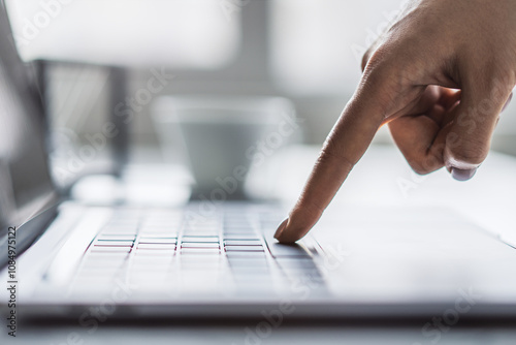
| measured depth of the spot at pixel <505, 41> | 334 millimetres |
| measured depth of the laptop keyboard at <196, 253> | 323 millimetres |
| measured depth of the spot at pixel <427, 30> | 345 millimetres |
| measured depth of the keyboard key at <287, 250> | 334 millimetres |
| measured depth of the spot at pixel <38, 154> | 419 millimetres |
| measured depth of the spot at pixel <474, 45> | 337 millimetres |
